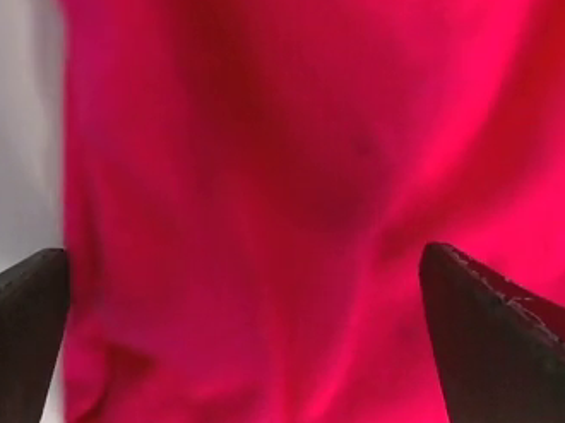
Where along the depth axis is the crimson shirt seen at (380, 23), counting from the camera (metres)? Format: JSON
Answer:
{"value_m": 0.146}
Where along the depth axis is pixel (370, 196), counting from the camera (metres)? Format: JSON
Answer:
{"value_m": 0.159}
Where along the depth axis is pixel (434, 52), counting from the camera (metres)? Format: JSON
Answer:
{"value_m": 0.151}
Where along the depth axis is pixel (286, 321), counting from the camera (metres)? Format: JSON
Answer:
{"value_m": 0.161}
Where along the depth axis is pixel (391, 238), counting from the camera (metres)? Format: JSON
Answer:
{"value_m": 0.164}
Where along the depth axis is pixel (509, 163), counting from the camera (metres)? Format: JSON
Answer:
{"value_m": 0.167}
